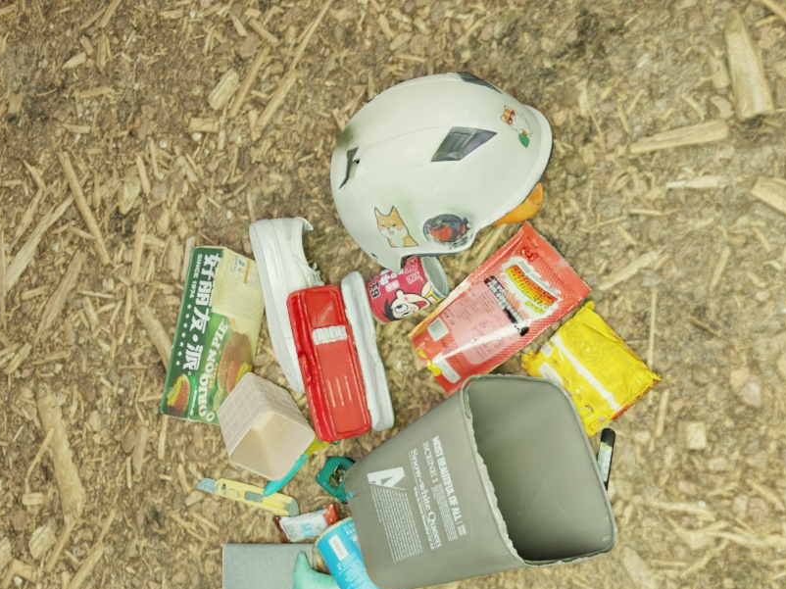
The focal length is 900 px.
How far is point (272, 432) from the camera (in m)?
1.148
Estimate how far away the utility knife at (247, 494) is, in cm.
125.0
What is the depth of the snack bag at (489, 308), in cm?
107.6
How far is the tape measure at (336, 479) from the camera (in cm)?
116.8
